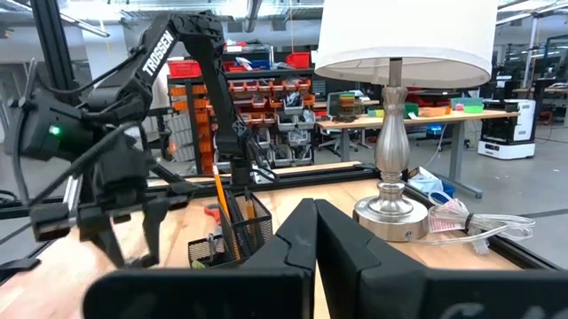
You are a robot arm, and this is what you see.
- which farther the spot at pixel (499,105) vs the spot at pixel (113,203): the spot at pixel (499,105)
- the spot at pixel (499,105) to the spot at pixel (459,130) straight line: 0.8 m
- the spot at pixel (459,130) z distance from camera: 2.8 m
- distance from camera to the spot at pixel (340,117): 2.6 m
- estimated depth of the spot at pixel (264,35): 5.0 m
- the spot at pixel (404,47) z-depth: 0.4 m
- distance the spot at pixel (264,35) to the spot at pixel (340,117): 3.1 m
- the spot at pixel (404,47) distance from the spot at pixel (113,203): 0.4 m
